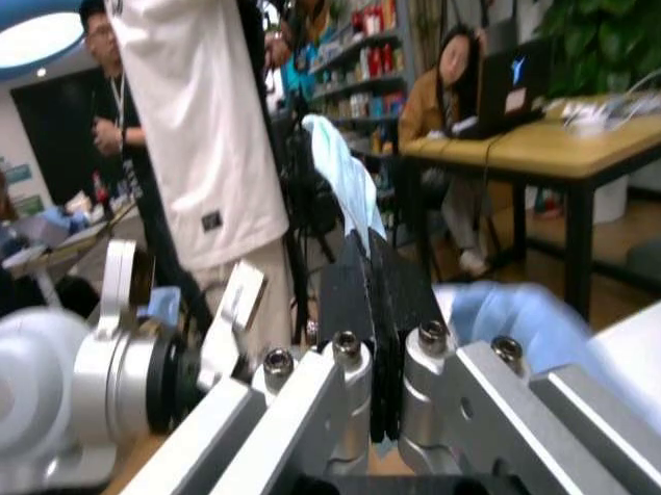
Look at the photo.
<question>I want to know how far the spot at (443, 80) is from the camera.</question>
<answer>1.95 meters</answer>
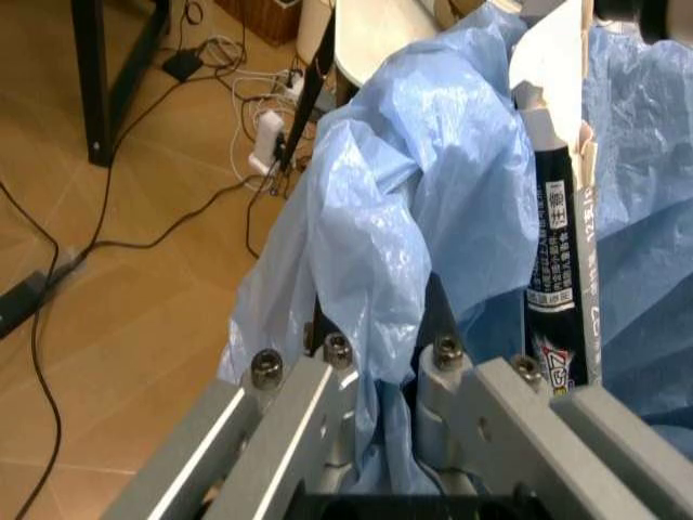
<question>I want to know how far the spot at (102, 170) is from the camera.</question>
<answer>1.07 meters</answer>
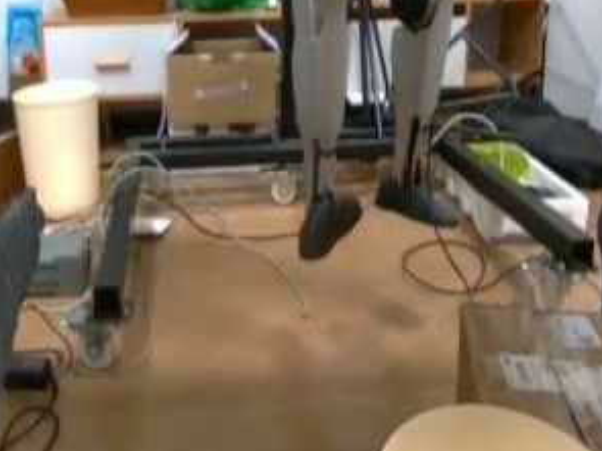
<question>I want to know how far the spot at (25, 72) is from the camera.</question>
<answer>2.31 meters</answer>
